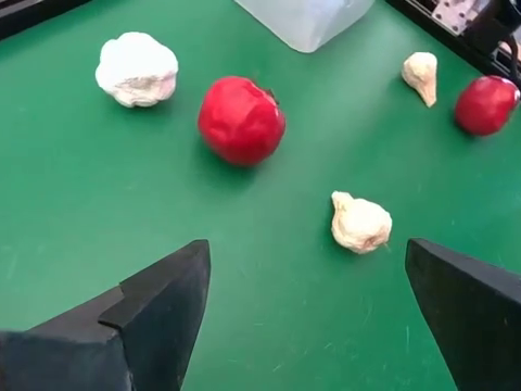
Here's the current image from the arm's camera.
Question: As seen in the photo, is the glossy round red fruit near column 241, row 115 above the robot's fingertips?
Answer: Yes.

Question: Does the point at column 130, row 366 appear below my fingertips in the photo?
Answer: Yes.

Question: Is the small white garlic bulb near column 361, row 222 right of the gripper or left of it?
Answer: right

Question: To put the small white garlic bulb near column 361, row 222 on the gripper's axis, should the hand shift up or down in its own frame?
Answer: down

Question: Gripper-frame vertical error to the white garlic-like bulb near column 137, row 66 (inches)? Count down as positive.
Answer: -2.3

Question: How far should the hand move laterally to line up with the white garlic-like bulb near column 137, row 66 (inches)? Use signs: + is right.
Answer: -4.5

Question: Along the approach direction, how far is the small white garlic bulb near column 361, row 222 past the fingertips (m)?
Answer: 0.157

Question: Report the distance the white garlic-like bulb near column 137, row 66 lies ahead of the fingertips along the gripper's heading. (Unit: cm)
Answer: 18.6

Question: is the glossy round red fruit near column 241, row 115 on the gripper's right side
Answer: No.

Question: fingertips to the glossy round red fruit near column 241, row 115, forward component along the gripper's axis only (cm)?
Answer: 16.4

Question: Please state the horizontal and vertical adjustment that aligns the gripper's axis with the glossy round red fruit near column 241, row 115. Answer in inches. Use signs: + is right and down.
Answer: [-1.4, -1.0]

